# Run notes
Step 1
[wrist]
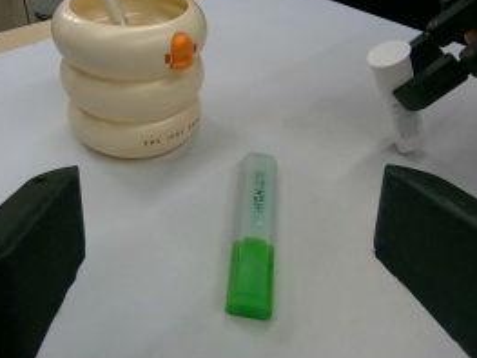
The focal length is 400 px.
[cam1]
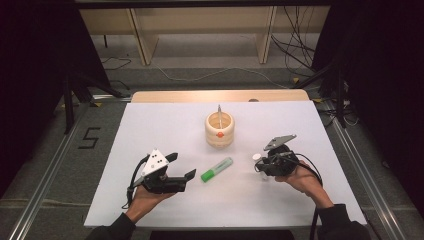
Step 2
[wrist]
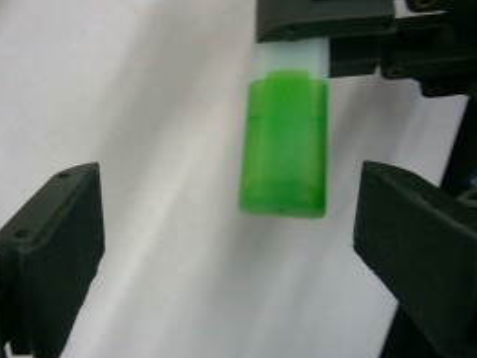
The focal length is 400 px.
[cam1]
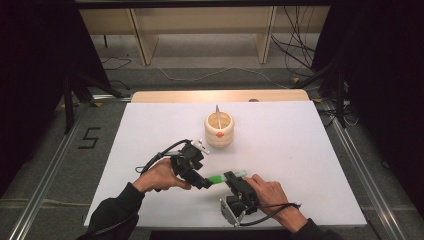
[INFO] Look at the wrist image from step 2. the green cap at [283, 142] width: 2.3 cm
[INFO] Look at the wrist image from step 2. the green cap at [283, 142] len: 4.3 cm
